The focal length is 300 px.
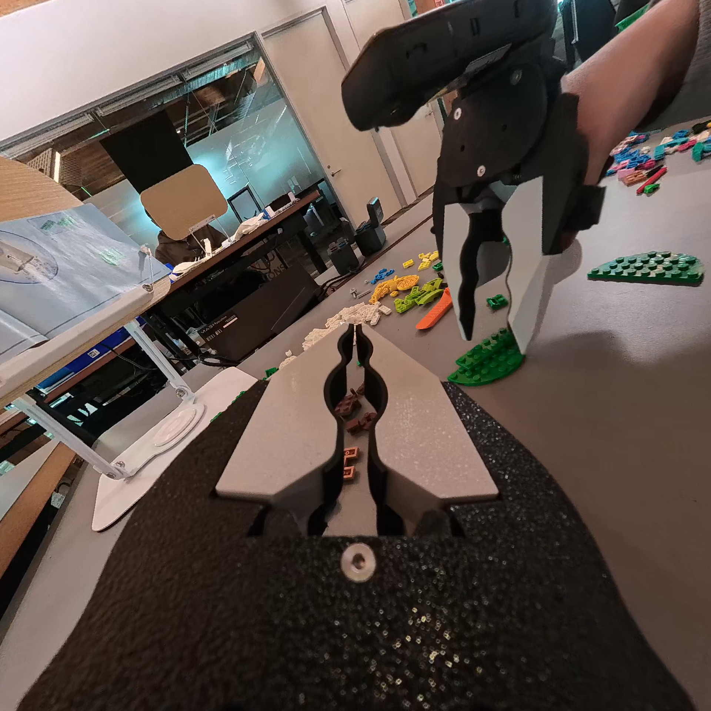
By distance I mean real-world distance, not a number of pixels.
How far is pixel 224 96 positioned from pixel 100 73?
1.110 metres

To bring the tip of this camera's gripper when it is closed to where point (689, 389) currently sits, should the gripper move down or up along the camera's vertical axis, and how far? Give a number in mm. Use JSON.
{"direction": "down", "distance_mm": 32}

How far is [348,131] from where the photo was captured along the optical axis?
3960mm

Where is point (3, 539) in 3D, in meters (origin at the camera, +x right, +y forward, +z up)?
(-0.382, 0.323, -0.200)

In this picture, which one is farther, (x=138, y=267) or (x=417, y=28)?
(x=138, y=267)

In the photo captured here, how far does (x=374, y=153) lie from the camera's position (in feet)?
13.832

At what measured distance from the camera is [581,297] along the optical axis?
231 millimetres

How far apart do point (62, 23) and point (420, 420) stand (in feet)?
14.765

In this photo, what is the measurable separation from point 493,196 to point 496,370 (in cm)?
12.3

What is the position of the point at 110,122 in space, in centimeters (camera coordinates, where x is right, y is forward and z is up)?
(-240.9, 293.4, 229.6)

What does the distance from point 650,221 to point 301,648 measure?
379mm

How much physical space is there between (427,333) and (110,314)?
1.146 ft

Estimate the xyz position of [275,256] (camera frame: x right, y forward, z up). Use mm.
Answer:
(-732, 2736, 912)

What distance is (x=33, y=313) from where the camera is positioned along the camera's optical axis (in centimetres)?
29.8

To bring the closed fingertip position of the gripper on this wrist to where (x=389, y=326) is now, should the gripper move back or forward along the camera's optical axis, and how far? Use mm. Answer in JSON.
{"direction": "forward", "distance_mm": 195}

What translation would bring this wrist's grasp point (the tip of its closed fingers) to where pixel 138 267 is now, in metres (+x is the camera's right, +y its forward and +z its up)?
(-0.303, 0.263, 0.107)

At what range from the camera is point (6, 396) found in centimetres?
25.5

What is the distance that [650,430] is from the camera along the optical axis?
140 mm

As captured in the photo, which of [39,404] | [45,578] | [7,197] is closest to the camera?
[45,578]

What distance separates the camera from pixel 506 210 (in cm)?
17.7

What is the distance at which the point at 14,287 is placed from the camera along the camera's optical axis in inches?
11.72

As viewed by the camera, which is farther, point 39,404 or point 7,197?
point 39,404

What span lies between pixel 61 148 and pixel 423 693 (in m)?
4.404

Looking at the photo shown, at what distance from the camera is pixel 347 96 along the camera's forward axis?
0.146 m

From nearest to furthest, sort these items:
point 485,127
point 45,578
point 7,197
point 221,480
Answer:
point 221,480 < point 485,127 < point 45,578 < point 7,197

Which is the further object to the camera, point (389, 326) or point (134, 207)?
point (134, 207)

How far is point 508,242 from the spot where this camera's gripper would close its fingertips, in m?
0.111
